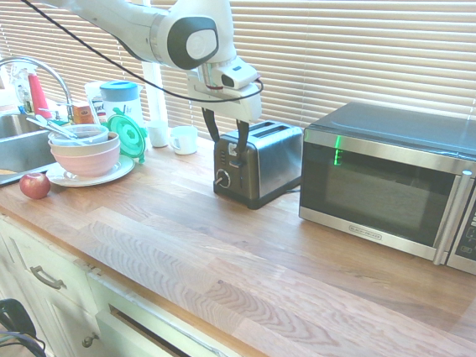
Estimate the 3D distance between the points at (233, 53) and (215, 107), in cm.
13.1
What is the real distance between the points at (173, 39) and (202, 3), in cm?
9.0
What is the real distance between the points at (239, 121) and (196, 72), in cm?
14.4
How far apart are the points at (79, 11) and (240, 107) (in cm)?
31.4
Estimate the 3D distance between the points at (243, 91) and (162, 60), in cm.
15.8
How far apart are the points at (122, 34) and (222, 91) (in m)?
0.211
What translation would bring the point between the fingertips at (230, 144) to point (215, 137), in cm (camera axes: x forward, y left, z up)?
0.6, 3.9, 2.0
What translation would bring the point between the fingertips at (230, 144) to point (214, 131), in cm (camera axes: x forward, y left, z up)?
-0.5, 3.9, 3.2
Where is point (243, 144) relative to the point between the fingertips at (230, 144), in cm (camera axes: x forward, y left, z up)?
-4.3, -3.5, -0.5
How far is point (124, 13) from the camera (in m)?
0.582
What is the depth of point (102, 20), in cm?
55.4
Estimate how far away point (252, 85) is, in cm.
68.4
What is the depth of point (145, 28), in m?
0.574
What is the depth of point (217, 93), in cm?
72.9
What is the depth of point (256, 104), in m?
0.696
